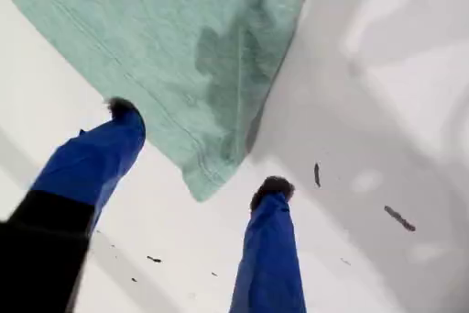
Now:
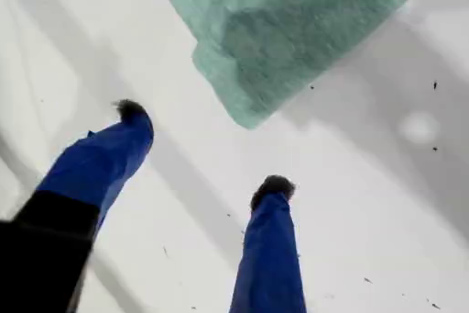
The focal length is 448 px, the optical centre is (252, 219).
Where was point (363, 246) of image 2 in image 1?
[200, 239]
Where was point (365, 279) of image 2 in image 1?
[212, 270]
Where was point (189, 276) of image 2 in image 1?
[84, 295]
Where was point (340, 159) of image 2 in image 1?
[162, 163]
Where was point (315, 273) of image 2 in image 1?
[175, 272]
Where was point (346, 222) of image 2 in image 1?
[183, 219]
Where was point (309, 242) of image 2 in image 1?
[163, 243]
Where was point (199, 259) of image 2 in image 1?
[88, 276]
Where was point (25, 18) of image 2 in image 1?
out of view
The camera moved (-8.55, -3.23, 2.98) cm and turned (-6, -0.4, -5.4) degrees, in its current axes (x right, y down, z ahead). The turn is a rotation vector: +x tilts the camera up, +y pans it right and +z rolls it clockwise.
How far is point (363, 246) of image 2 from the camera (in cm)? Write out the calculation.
In image 1: (200, 239)
Lens distortion: small
With the camera's turn undone = (200, 239) rotated by (6, 0.4, 5.4) degrees = (204, 187)
Parallax in x = 204 - 363 = -159 px
Pixels from centre = 204 - 252 = -48 px
Depth = (focal length · move right - pixels from centre · move ahead) / parallax = (448 · (-8.55) - (-48) · 2.98) / (-159) = (-3830.4 - (-143.04)) / (-159) = -3687.36 / (-159) = 23.2 cm
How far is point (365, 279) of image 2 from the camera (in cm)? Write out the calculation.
In image 1: (212, 270)
Lens distortion: small
With the camera's turn undone = (212, 270) rotated by (6, 0.4, 5.4) degrees = (213, 219)
Parallax in x = 213 - 365 = -152 px
Pixels from centre = 213 - 252 = -39 px
Depth = (focal length · move right - pixels from centre · move ahead) / parallax = (448 · (-8.55) - (-39) · 2.98) / (-152) = (-3830.4 - (-116.22)) / (-152) = -3714.18 / (-152) = 24.4 cm
